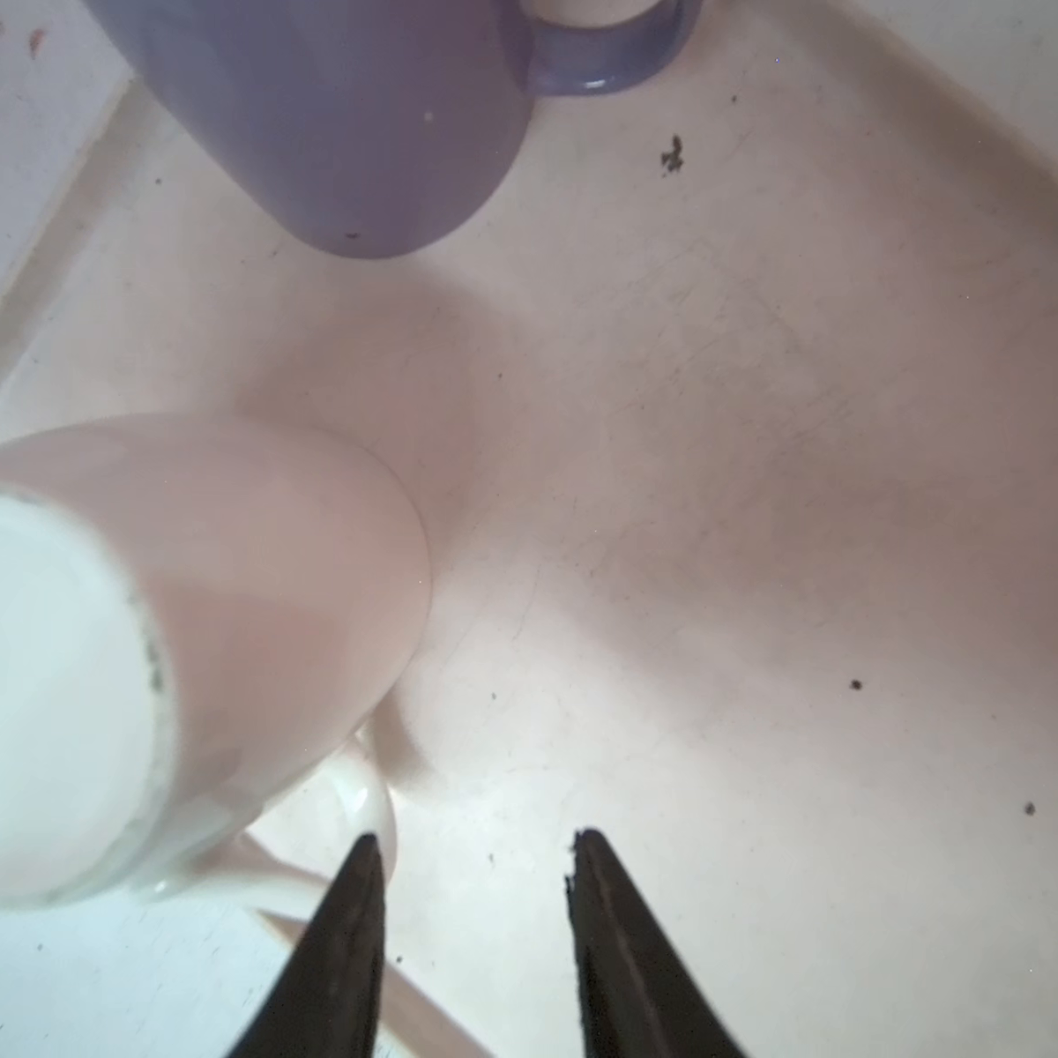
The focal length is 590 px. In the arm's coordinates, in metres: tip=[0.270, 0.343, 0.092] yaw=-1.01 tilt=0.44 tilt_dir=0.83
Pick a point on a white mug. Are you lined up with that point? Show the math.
White mug: at (111, 629)
Spot straight below the gripper: (496, 701)
Gap right in the picture ~ -0.040 m
Gap up in the picture ~ 0.040 m
Picture right, in the arm's axes = (cos(yaw), sin(yaw)) = (cos(-1.01), sin(-1.01)) = (0.532, -0.847)
Picture up, in the arm's axes = (-sin(yaw), cos(yaw)) = (0.847, 0.532)
Move = gap right * picture right + gap up * picture up = -0.040 * (0.532, -0.847) + 0.040 * (0.847, 0.532) = (0.013, 0.055) m
Goal = tip + move = (0.270, 0.343) + (0.013, 0.055) = (0.283, 0.398) m
Length of the move = sqrt(0.013**2 + 0.055**2) = 0.057 m
Lined up (within 0.02 m)? 0.057 >= 0.02, so no
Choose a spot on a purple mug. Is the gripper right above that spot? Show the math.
Purple mug: at (358, 108)
Spot straight below the gripper: (496, 701)
Gap right in the picture ~ -0.020 m
Gap up in the picture ~ 0.120 m
Picture right, in the arm's axes = (cos(yaw), sin(yaw)) = (cos(-1.01), sin(-1.01)) = (0.532, -0.847)
Picture up, in the arm's axes = (-sin(yaw), cos(yaw)) = (0.847, 0.532)
Move = gap right * picture right + gap up * picture up = -0.020 * (0.532, -0.847) + 0.120 * (0.847, 0.532) = (0.091, 0.081) m
Goal = tip + move = (0.270, 0.343) + (0.091, 0.081) = (0.361, 0.424) m
Length of the move = sqrt(0.091**2 + 0.081**2) = 0.122 m
Lined up (within 0.02 m)? 0.122 >= 0.02, so no
